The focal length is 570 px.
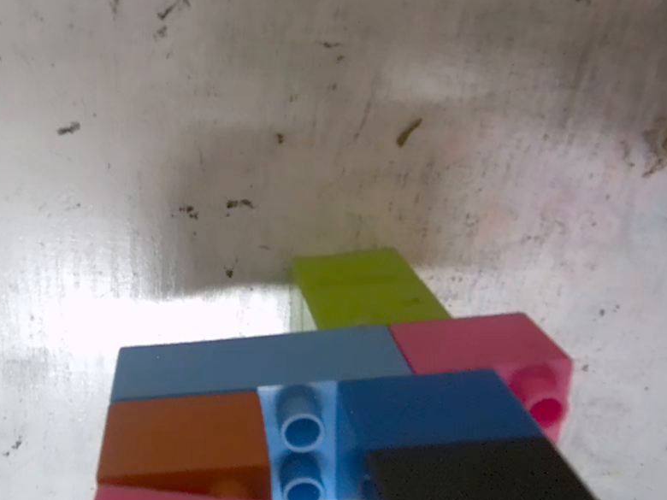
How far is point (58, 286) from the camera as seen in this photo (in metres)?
0.156

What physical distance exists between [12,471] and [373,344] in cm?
13.5

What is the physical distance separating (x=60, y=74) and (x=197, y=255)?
6.0 cm

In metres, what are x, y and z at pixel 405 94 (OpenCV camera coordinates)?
(0.016, -0.038, 0.163)

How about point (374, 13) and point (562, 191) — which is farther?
point (562, 191)

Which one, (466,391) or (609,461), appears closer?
(466,391)

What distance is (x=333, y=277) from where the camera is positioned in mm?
168

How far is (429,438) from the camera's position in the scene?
10.7 cm

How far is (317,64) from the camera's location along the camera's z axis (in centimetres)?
15.3

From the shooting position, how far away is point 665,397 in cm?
22.6

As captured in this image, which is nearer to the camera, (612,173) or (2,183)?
(2,183)

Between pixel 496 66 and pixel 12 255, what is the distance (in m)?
0.141

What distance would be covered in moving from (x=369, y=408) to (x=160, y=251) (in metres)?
0.078

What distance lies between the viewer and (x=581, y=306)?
0.667 ft

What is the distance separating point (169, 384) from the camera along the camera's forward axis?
12.0cm

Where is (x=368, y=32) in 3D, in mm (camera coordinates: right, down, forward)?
(7, -51, 154)

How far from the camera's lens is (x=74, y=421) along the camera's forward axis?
174 mm

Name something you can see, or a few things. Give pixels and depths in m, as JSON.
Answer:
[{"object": "longer blue brick", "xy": [245, 360], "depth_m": 0.128}, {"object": "short blue brick", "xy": [423, 404], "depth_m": 0.116}]
